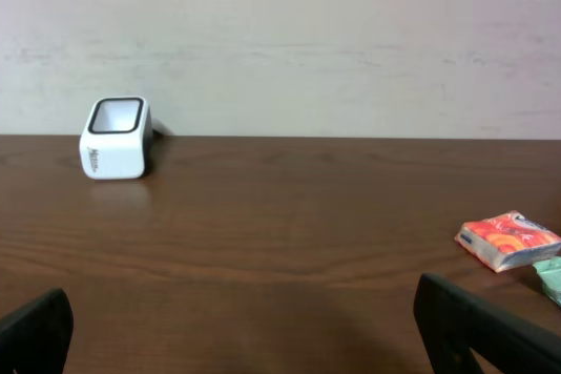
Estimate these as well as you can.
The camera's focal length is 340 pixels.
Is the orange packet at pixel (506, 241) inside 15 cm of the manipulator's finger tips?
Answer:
no
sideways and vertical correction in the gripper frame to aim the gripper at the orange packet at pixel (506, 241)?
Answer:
right by 25.5 cm / down by 10.6 cm
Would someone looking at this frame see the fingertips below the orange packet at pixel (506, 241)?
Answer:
yes
